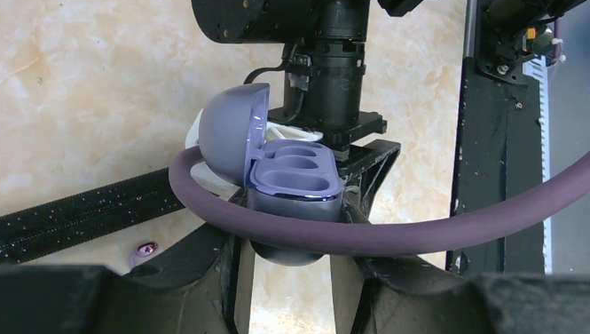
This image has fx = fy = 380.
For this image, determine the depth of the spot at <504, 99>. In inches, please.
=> 19.6 inches, roughly.
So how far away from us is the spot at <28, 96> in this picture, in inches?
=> Maybe 13.5 inches.
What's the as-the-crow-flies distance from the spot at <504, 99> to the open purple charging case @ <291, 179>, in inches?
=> Around 19.3 inches.
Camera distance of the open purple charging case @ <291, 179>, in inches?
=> About 4.1 inches from the camera.
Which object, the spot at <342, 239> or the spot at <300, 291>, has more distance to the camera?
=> Farther: the spot at <300, 291>
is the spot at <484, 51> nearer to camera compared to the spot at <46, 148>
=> No.
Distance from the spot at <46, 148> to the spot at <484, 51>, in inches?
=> That's roughly 20.6 inches.
